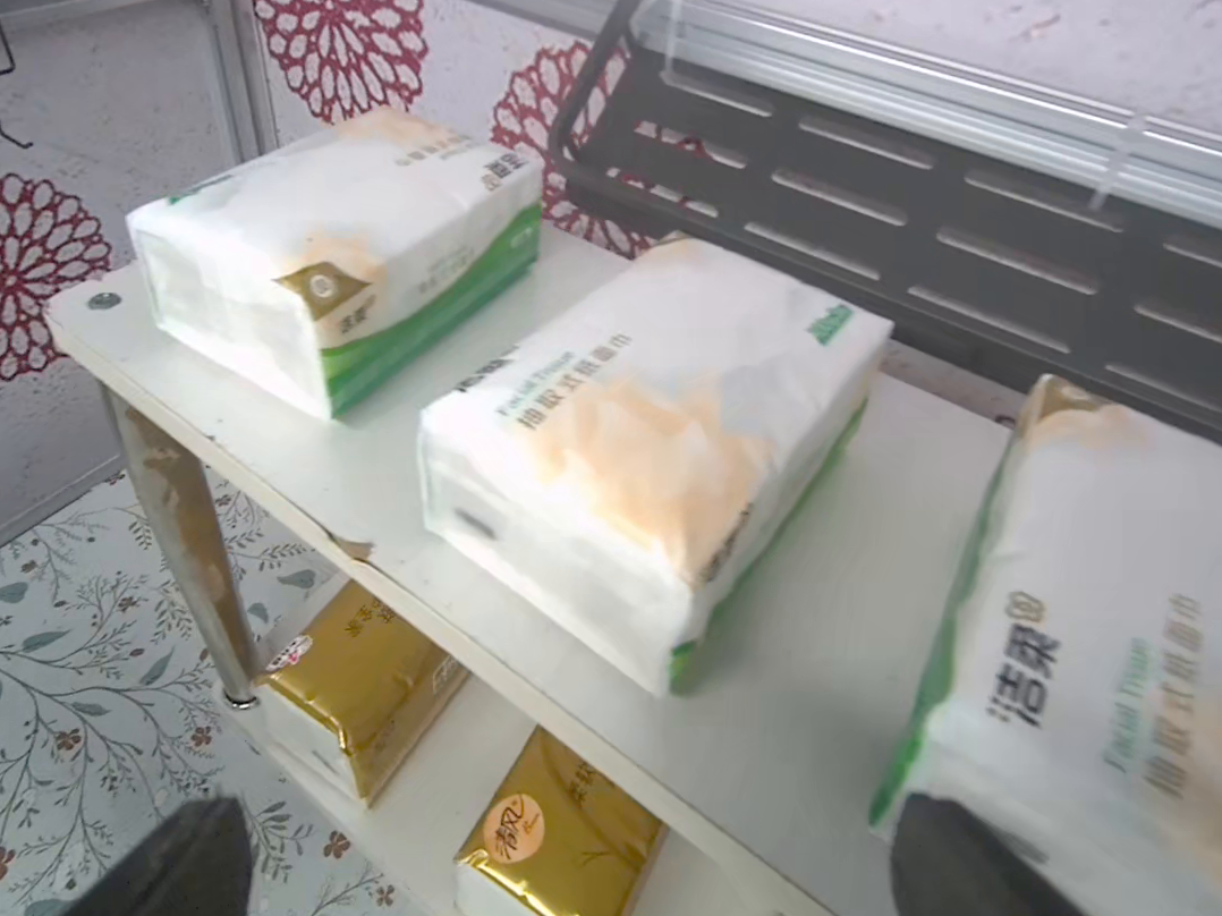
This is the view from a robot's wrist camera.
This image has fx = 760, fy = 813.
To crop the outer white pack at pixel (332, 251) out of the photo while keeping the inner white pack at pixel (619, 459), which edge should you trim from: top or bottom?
top

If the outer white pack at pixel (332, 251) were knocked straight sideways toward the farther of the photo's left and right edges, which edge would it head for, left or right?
right

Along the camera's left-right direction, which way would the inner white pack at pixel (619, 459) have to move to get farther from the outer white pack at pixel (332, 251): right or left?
right

